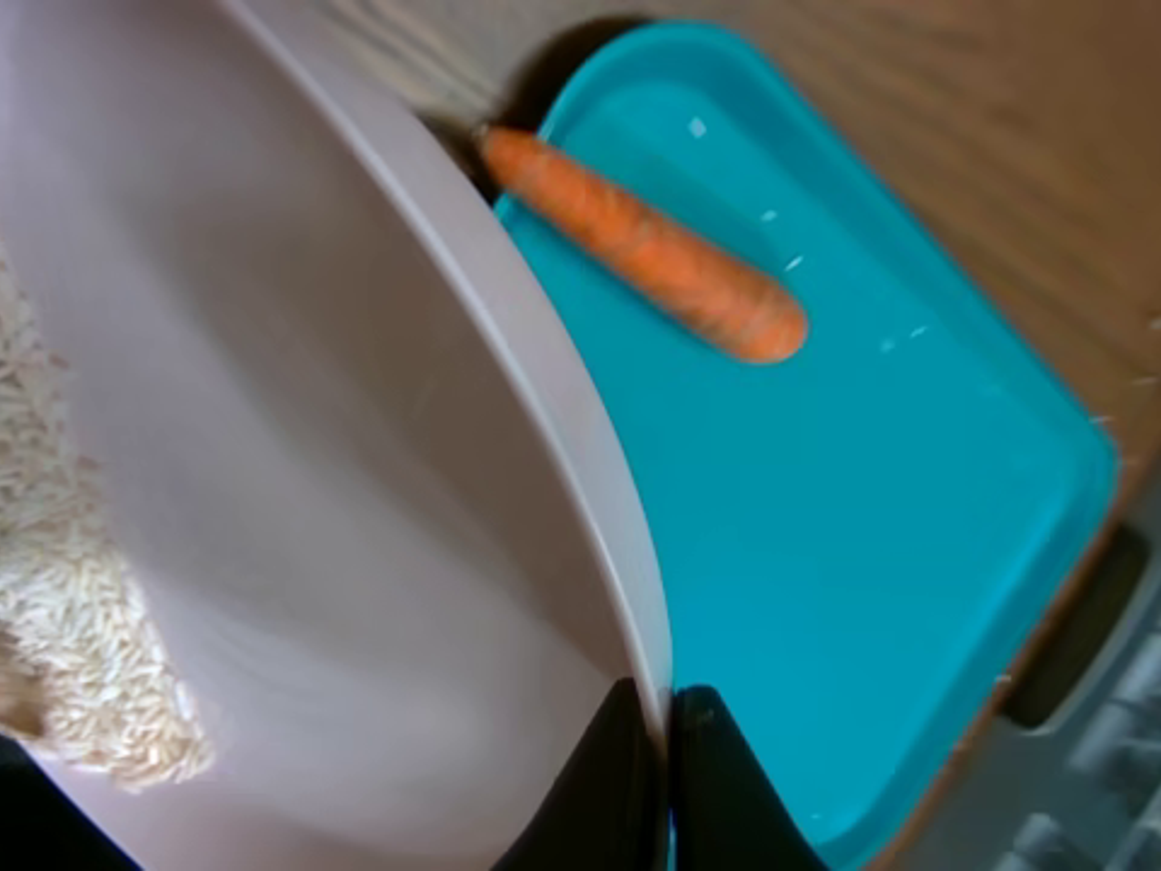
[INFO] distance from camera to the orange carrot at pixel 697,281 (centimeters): 22.9
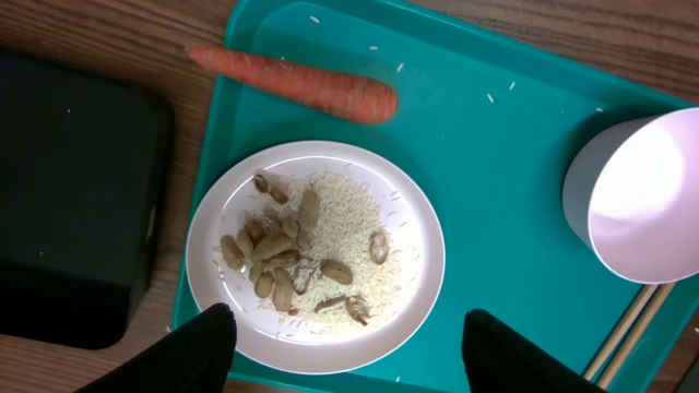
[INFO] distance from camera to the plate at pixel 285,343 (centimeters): 28.9
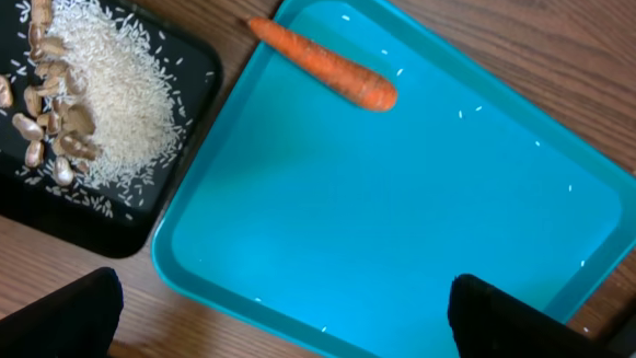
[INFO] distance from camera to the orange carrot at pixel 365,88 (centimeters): 27.0
